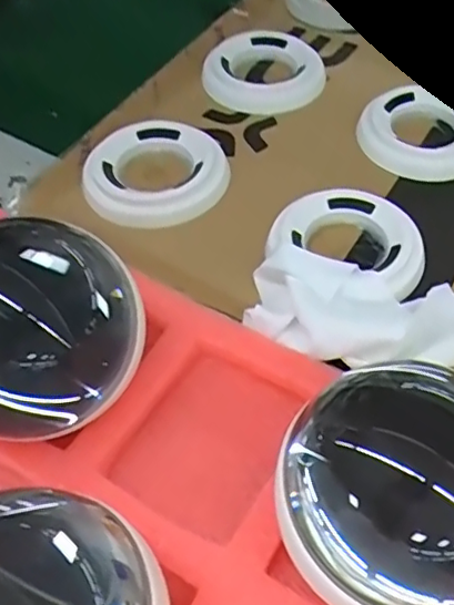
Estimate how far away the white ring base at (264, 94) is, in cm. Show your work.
Endpoints: (201, 75), (326, 75)
Physical span ≈ 7.5 cm
Span in pixels = 326 - 201 = 125 px
Focal length ≈ 640 px
Distance = focal length * physical span / span in pixels = 640 * 7.5 / 125 = 38.4 cm
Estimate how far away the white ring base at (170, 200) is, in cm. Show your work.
Endpoints: (82, 174), (230, 174)
Physical span ≈ 7.6 cm
Span in pixels = 230 - 82 = 148 px
Distance = focal length * physical span / span in pixels = 640 * 7.6 / 148 = 32.9 cm
